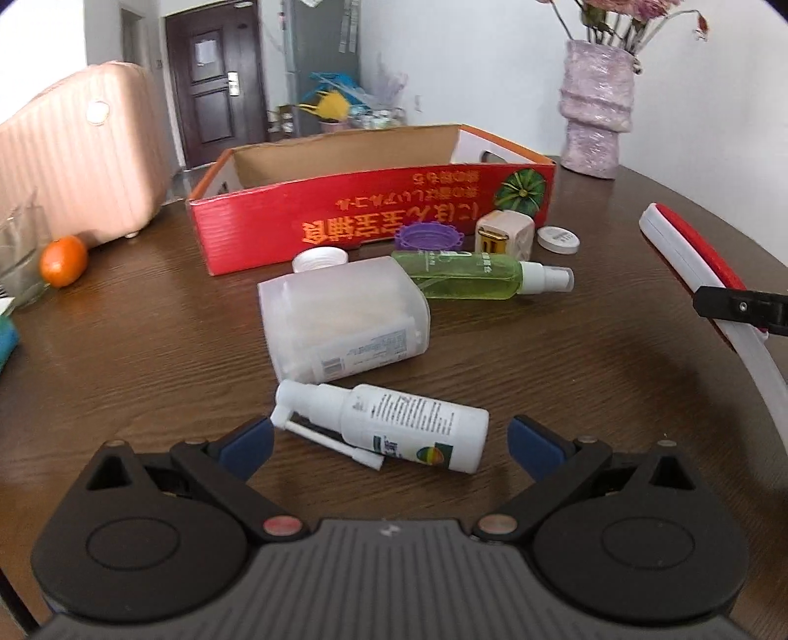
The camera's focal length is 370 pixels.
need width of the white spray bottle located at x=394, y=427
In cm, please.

3.6 centimetres, roughly.

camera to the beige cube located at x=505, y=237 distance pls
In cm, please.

25.1 centimetres.

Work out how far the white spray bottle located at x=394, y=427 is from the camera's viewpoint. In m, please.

It's about 0.145 metres away.

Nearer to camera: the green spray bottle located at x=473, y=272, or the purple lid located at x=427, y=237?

The green spray bottle, I think.

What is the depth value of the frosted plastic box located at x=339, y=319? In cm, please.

It's 17.0 centimetres away.

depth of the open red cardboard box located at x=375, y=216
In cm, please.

It's roughly 29.5 centimetres from the lens.

